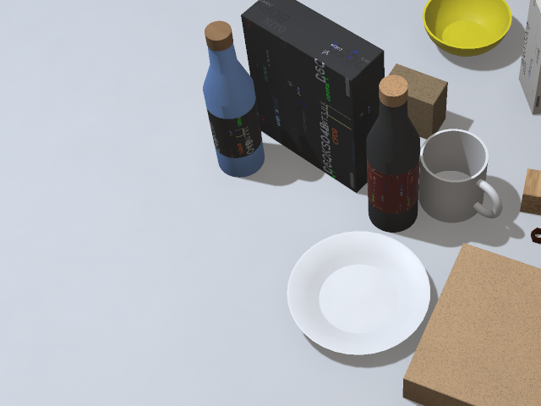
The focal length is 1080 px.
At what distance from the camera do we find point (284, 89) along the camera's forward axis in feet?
4.203

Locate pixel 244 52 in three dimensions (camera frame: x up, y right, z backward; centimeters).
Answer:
(20.7, -3.5, -148.5)

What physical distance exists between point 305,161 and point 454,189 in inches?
8.45

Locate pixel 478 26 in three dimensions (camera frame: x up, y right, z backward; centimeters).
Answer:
(24.1, 28.5, -146.9)

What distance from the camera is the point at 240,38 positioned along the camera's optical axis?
1.502 m

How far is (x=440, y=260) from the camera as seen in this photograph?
1.264 metres

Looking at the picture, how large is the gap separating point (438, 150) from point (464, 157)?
0.117 feet

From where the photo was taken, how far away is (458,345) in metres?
1.146

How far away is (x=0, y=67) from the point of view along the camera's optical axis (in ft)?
4.956

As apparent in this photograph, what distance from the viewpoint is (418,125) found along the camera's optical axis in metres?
1.356

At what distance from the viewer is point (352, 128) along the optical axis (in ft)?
4.031

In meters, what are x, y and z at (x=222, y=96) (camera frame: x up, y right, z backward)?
(0.123, -0.055, -1.242)

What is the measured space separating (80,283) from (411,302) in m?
0.393

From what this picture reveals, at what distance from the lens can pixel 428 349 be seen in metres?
1.146

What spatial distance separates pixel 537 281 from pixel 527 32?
1.097 feet

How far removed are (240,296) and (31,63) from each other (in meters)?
0.492

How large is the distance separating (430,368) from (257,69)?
41.5 centimetres

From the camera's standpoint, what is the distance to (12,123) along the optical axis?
144.9cm
